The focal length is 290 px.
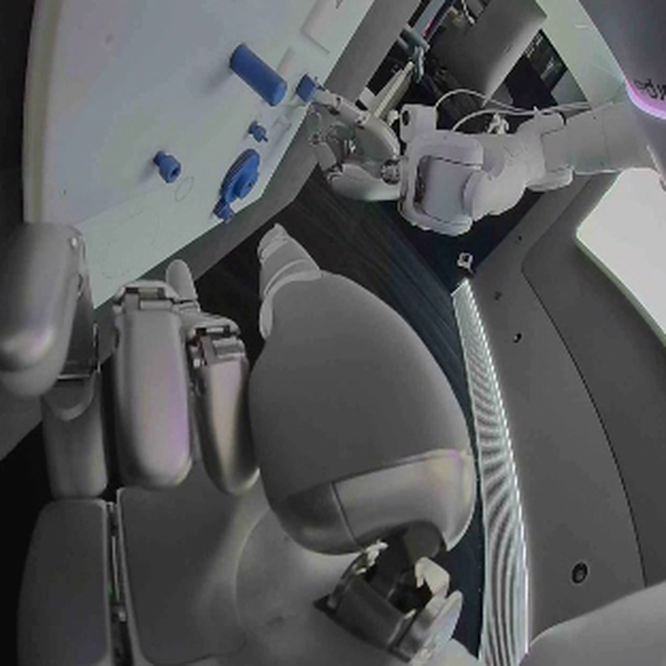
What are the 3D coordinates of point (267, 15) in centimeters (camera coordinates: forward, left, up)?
(14.1, 3.5, 17.1)

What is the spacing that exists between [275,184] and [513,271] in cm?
280.4

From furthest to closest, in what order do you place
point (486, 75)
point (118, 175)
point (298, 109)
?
point (486, 75) > point (298, 109) > point (118, 175)

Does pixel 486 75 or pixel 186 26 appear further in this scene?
pixel 486 75

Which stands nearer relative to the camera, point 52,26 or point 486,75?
point 52,26

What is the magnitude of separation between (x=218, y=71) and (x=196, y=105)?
2.1 centimetres

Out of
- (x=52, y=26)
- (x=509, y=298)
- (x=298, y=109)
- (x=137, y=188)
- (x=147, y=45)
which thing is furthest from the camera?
(x=509, y=298)

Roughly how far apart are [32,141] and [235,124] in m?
0.180

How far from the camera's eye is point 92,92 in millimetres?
65

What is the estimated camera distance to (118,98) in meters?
0.079

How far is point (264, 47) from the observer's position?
0.167m

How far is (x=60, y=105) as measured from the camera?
55mm

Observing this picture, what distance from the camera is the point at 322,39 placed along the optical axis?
0.228m

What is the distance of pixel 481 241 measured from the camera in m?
3.018

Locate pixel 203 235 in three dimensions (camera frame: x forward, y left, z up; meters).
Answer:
(0.343, 0.170, 0.103)

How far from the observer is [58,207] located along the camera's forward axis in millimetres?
82

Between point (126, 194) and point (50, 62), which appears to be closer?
point (50, 62)

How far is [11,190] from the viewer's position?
66 mm

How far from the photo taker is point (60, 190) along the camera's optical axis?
0.078m

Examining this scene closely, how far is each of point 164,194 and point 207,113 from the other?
69 millimetres

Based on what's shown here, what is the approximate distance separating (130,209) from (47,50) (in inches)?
4.89

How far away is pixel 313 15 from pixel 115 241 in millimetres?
228

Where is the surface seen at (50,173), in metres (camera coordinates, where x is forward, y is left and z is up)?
(0.068, 0.110, 0.049)
